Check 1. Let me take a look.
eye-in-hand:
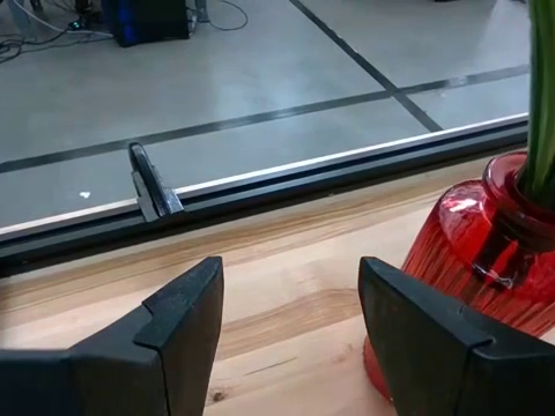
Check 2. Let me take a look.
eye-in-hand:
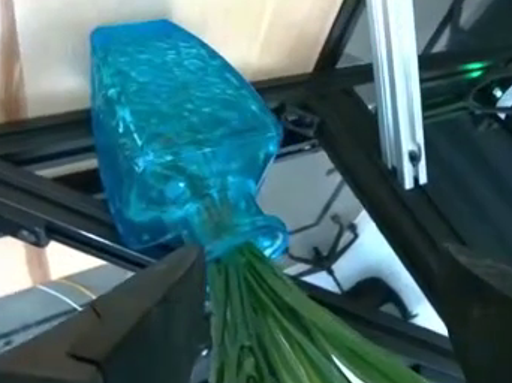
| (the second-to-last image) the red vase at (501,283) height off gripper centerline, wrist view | down 0.1 cm |
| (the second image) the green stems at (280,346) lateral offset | left 1.1 cm |
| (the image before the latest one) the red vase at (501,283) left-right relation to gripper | right |
